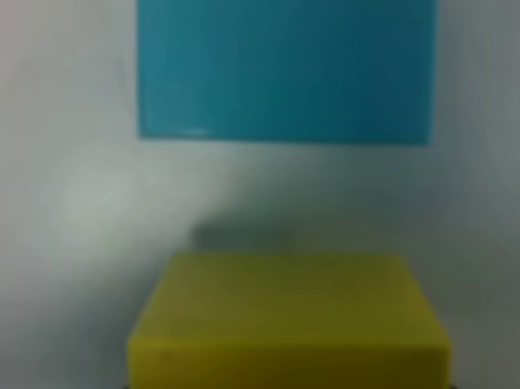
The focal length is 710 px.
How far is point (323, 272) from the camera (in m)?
0.120
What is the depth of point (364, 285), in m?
0.114
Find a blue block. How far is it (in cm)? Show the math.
Position in the image: (277, 48)
Opposite edges: (139, 49), (433, 49)
Apparent size = 433 - 139 = 294 px
True size ≈ 3.8 cm
Depth = focal length × true size / apparent size = 710 × 3.8 / 294 = 9.2 cm
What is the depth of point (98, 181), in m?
0.140
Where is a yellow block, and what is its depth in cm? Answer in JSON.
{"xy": [290, 372], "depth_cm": 9.5}
